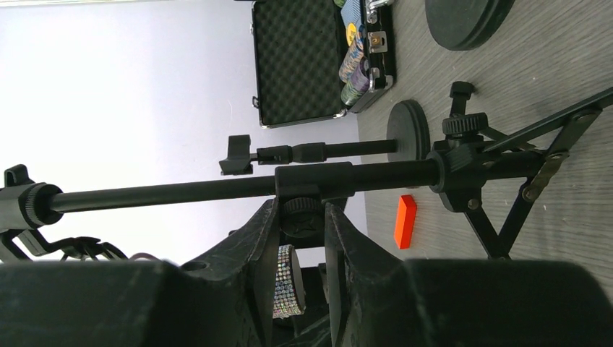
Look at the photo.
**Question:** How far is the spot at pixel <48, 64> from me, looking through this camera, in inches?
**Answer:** 29.2 inches.

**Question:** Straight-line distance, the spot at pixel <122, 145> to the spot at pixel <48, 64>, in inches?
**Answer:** 10.4 inches.

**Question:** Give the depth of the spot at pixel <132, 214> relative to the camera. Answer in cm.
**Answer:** 73.6 centimetres.

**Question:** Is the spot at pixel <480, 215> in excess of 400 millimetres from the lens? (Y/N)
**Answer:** N.

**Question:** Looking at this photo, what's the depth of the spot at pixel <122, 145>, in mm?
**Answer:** 739 millimetres.

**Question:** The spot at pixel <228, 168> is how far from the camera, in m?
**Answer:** 0.348 metres.

